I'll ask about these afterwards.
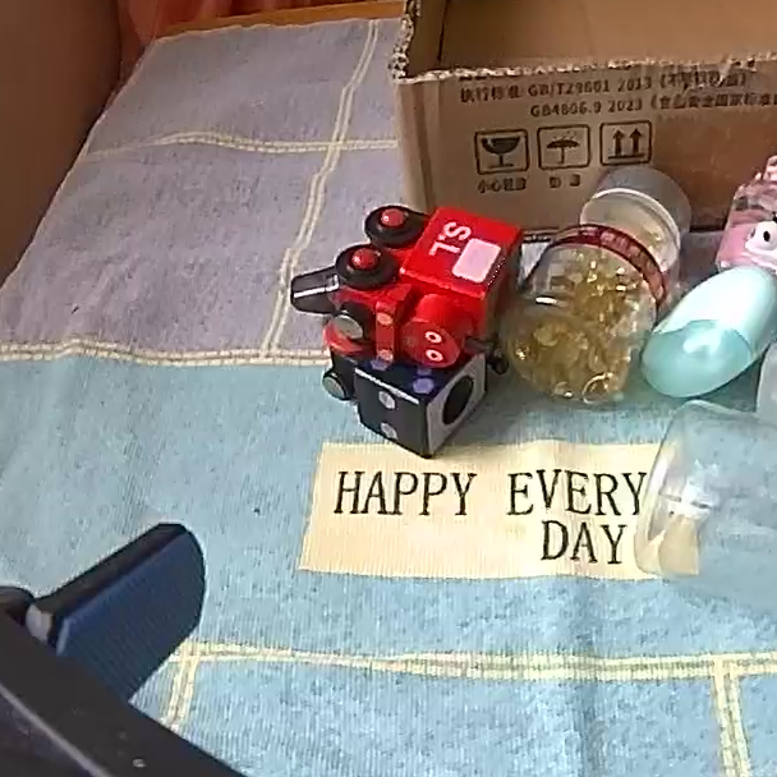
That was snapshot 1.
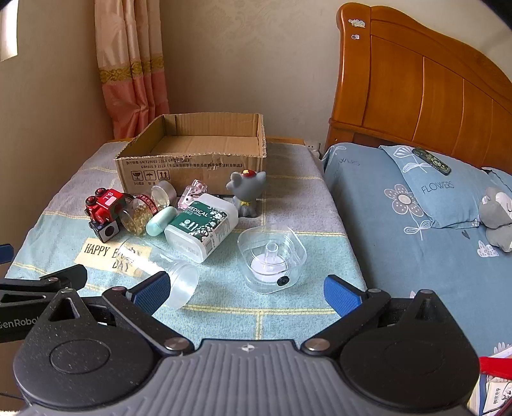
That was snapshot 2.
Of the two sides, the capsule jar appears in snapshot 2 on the left.
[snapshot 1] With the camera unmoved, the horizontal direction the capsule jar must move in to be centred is left.
